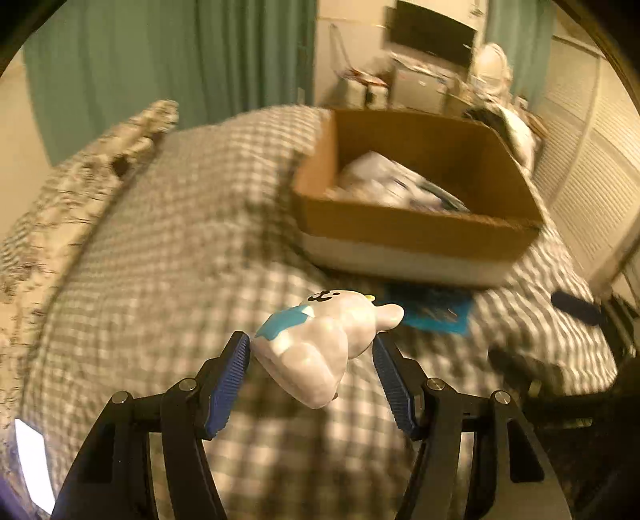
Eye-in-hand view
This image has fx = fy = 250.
What's the length of the vector from the surface at column 332, row 325 to the surface at column 469, row 203? [centimetres] Leave out the unit. -> 30.9
Estimate how far the surface at column 412, row 184 lies from the surface at column 316, row 350 in the physical scene. [centimetres] Leave out the unit. -> 20.7
Say which is nearer to the lens: the surface at column 245, row 283 or the surface at column 316, row 350. -> surface at column 316, row 350
Checking: how far is the surface at column 477, row 314 from the surface at column 245, row 283? [centimetres] Leave out the unit. -> 21.4
Give the depth of the surface at column 412, row 184 relative to the camera. [centimetres] Leave out the unit. -> 22.7
Please tell me the depth of the surface at column 467, row 353 as seen from the camera. [centimetres] Leave out the unit. -> 17.8
How much distance separates the camera from the surface at column 469, row 203? [centimetres] Leave out the unit. -> 28.6
checking depth order, the surface at column 332, row 325 or the surface at column 477, row 314 nearer the camera? -> surface at column 332, row 325
